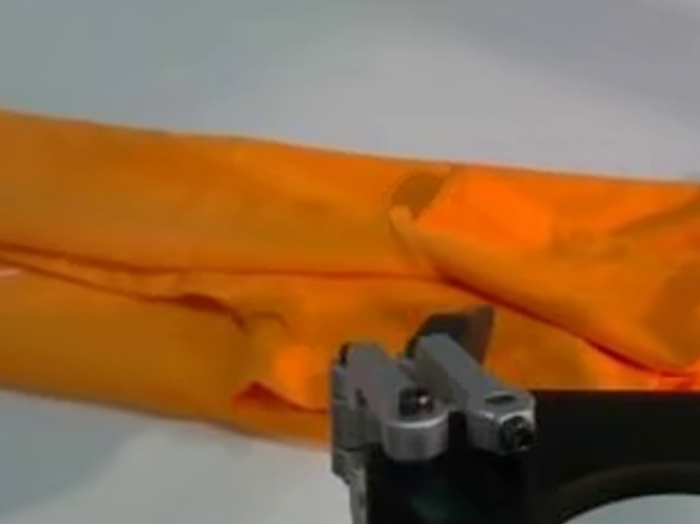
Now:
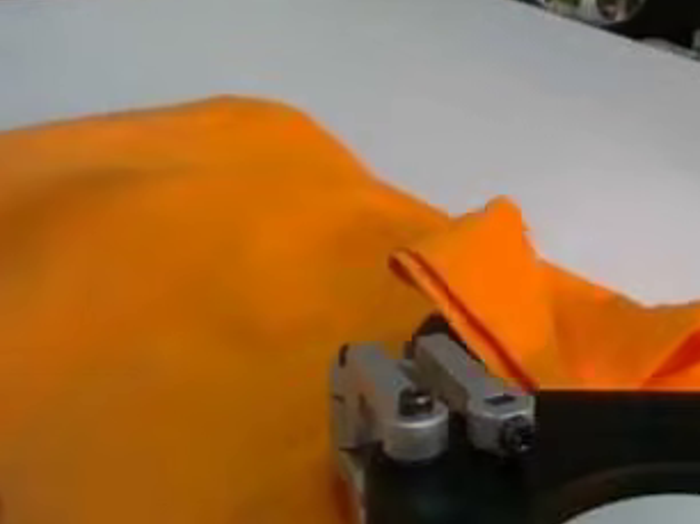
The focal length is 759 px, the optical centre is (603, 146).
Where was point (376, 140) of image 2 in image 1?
[164, 53]
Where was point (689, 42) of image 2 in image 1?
out of view
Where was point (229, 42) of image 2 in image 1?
out of view
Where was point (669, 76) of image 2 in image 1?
out of view
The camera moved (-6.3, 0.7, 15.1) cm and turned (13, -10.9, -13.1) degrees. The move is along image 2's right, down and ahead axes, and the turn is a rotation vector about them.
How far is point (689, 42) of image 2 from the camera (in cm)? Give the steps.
Same point in image 1: out of view, so can't triangulate
Depth: about 197.4 cm
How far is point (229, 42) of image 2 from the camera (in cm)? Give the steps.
Same point in image 1: out of view, so can't triangulate
Depth: about 48.4 cm
